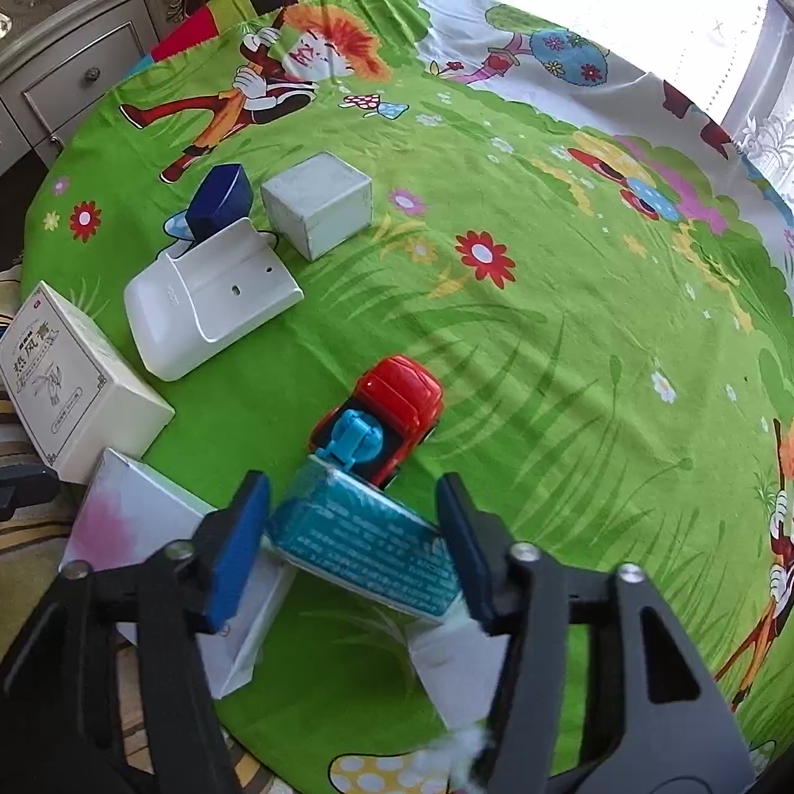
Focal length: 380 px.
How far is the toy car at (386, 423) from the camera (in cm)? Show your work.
True size ≈ 3.1 cm
Edges: (351, 395), (414, 447)
Apparent size = sqrt((414 - 351)^2 + (447 - 395)^2) = 82 px
Distance = focal length * true size / apparent size = 380 * 3.1 / 82 = 14.4 cm
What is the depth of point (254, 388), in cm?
16.9
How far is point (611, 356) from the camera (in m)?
0.165
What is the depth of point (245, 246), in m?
0.193
